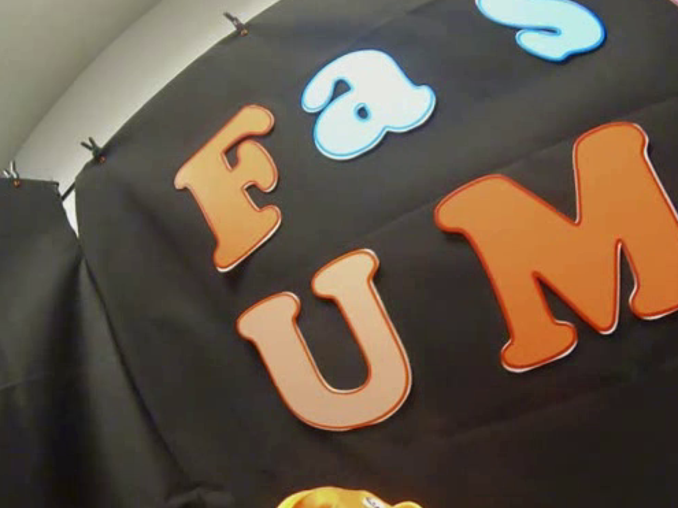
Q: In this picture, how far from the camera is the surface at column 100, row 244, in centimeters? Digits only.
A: 113.5
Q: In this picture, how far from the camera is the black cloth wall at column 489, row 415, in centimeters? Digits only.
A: 67.2
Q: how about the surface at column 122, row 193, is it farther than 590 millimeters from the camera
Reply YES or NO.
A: YES
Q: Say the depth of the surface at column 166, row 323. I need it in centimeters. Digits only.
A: 99.1
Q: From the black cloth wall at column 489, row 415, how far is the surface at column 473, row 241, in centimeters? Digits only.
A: 32.8
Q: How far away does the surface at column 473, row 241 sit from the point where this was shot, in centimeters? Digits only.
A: 71.9
